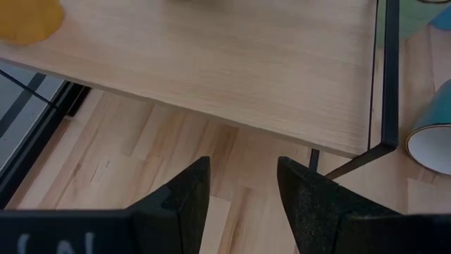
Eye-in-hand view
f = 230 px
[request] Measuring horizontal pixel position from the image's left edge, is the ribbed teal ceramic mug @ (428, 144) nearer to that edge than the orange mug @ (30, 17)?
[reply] no
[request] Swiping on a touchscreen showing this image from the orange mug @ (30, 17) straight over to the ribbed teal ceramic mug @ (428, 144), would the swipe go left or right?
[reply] right
